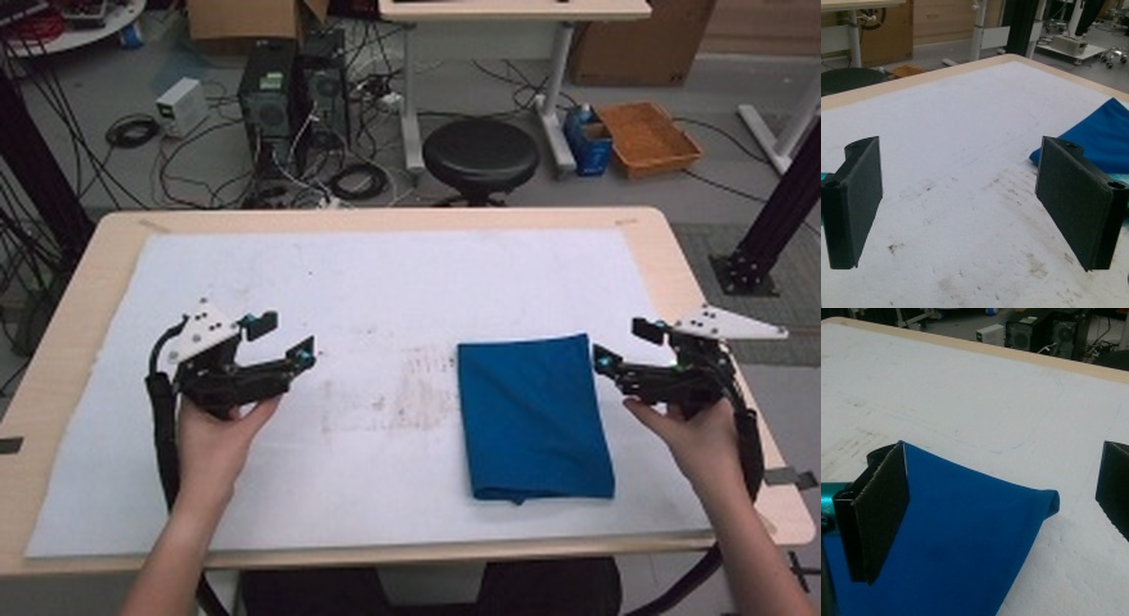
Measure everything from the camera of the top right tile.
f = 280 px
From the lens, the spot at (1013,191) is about 11.8 inches away.
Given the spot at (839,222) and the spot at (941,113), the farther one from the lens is the spot at (941,113).
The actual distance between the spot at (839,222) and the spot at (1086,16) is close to 139.7 inches.
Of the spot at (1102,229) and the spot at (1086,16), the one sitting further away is the spot at (1086,16).
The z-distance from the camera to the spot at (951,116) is 16.0 inches.
